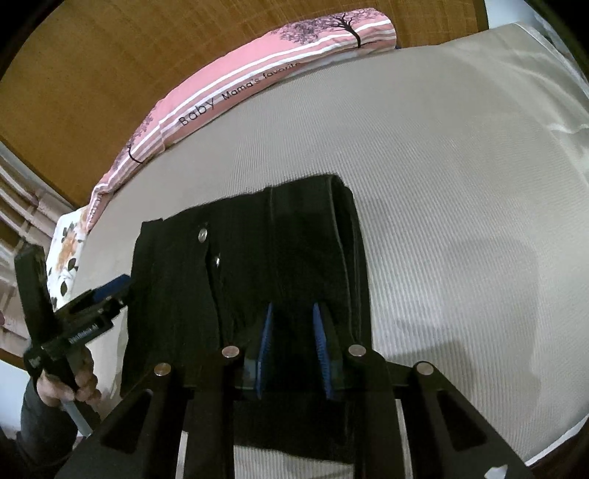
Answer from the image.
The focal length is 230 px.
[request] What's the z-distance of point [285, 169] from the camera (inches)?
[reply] 9.5 inches
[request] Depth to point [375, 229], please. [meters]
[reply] 0.168 meters
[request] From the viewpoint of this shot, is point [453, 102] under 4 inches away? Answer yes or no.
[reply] No
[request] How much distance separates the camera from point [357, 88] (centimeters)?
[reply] 26.0 centimeters
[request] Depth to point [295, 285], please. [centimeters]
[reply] 12.6 centimeters
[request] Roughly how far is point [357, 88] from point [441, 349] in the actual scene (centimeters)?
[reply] 33.2 centimeters
